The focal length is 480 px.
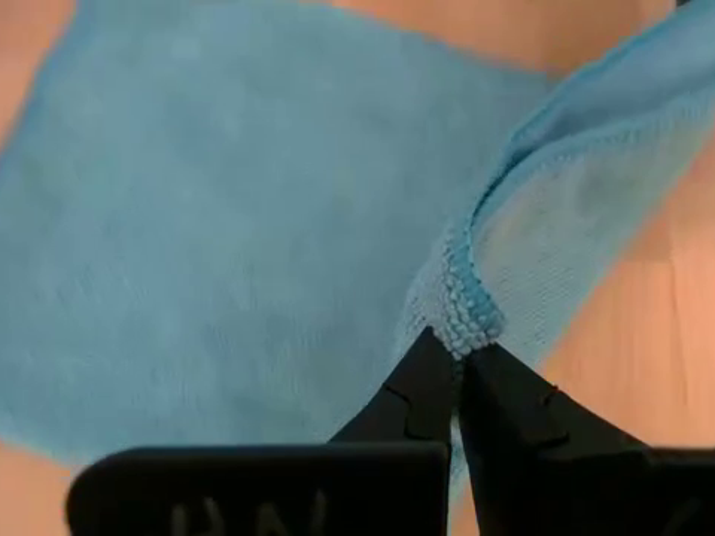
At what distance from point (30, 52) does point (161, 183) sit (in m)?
0.084

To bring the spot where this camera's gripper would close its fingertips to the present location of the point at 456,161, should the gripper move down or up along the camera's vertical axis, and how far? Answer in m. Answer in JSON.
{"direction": "up", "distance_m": 0.063}

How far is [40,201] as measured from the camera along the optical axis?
0.192m

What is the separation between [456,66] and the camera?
20.6 centimetres

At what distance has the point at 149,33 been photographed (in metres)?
0.214

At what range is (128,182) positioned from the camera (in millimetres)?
194

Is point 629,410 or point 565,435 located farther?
point 629,410

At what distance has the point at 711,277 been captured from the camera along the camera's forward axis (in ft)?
0.576

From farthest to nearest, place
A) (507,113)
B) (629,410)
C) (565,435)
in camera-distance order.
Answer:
(507,113) > (629,410) > (565,435)

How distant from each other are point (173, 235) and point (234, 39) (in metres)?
0.091

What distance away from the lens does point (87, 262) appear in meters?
0.184

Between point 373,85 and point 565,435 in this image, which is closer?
point 565,435

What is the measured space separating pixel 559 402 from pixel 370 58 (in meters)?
0.180

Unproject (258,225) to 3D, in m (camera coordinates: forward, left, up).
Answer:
(0.187, 0.037, 0.016)

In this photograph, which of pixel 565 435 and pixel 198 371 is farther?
pixel 198 371

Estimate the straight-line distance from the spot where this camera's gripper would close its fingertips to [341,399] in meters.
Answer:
0.069

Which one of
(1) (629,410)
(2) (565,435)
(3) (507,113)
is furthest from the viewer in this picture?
(3) (507,113)

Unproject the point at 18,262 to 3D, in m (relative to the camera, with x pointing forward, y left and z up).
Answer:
(0.185, 0.121, 0.002)

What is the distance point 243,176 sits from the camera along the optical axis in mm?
193

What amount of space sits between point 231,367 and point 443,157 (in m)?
0.113

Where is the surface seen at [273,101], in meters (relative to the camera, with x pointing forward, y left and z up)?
(0.203, 0.034, 0.068)

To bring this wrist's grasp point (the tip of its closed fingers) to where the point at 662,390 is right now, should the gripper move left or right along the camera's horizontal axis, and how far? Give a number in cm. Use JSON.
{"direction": "right", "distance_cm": 8.9}

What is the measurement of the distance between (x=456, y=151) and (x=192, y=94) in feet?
0.361

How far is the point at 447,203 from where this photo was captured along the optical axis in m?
0.187

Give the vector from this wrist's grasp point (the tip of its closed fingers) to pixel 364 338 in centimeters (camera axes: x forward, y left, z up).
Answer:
(6.5, 1.9, -0.5)

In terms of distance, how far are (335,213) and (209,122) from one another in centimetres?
6.5

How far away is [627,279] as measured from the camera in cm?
17.6
